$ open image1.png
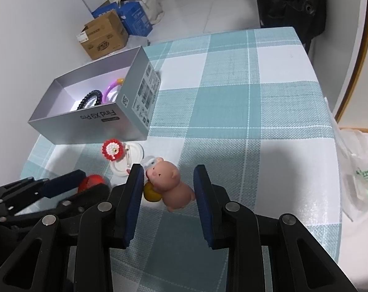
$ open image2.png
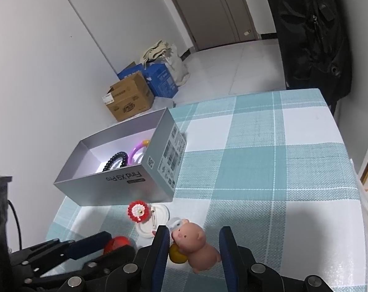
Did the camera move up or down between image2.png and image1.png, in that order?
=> down
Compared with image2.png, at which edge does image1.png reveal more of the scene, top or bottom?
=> bottom
